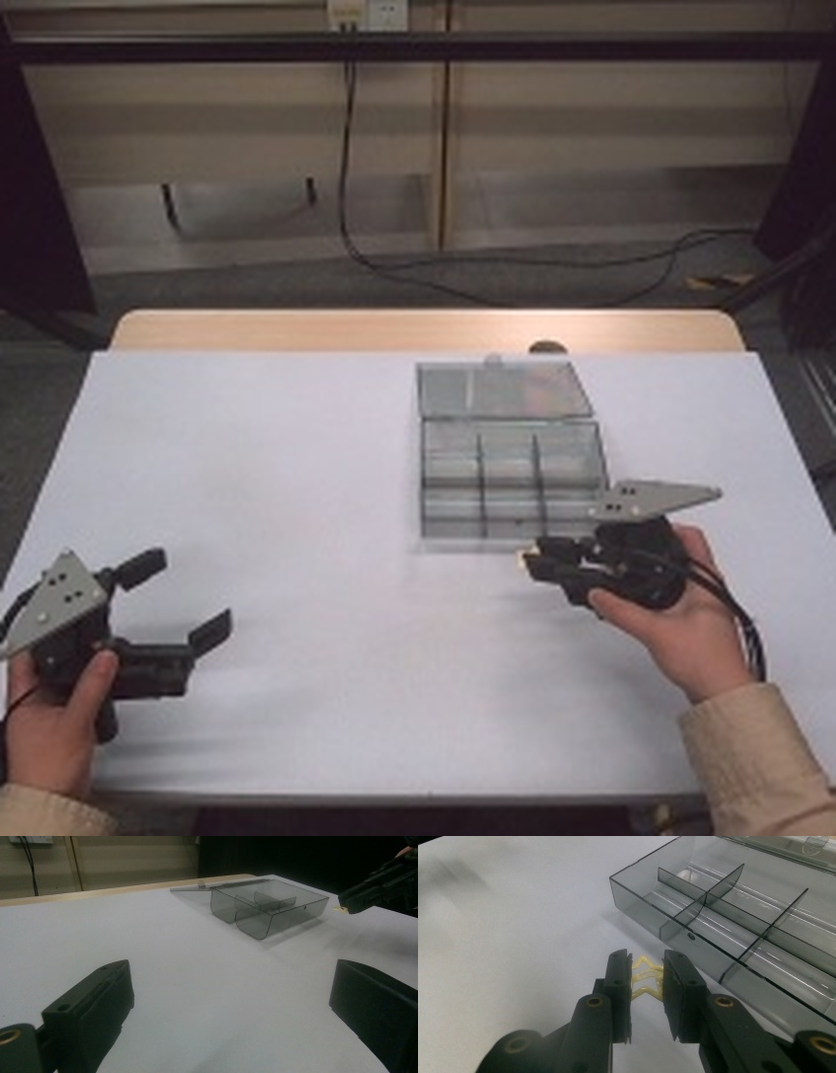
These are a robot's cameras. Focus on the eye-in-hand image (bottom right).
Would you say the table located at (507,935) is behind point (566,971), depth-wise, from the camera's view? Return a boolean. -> True
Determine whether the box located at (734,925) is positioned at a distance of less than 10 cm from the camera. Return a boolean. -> False
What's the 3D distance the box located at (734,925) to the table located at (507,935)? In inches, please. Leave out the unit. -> 8.7
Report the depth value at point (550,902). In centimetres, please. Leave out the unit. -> 24.5
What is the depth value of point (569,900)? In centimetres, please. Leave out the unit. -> 24.4
